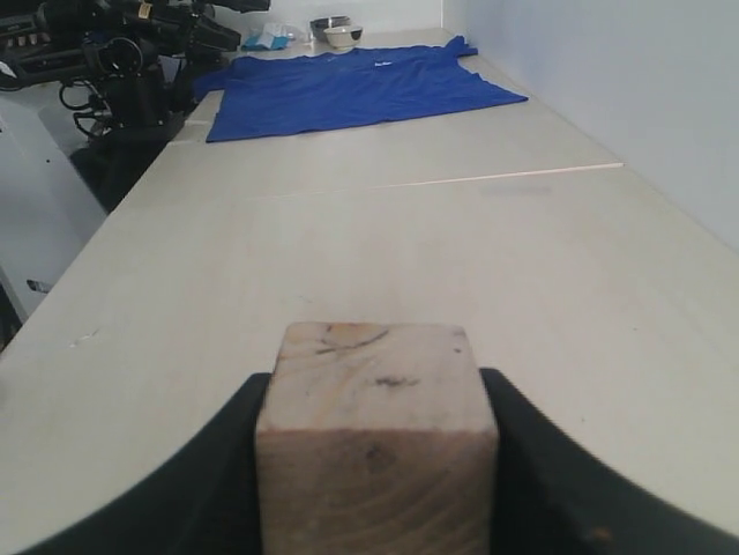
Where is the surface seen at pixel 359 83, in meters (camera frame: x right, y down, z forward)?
(-0.018, -0.394, 1.311)

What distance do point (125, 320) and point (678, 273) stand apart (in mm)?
523

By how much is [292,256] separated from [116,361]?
210 mm

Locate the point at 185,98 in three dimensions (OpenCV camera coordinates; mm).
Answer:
(-431, -371, 1357)

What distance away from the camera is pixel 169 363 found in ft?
1.580

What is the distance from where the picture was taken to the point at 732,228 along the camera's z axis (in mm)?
567

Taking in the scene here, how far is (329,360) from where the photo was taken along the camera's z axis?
111 millimetres

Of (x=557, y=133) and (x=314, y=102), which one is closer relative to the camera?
(x=557, y=133)

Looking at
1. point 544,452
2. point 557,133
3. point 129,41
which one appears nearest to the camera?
point 544,452

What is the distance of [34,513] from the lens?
1.185ft

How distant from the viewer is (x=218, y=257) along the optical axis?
0.637 meters

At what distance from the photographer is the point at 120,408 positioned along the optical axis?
1.439 feet

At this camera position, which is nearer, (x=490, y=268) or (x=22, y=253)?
(x=490, y=268)

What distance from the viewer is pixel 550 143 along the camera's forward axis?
867 mm

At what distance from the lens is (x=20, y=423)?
43.2cm

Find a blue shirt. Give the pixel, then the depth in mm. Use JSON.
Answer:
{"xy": [346, 80], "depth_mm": 1355}

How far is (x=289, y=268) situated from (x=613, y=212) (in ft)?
1.227

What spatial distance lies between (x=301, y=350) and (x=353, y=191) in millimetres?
666
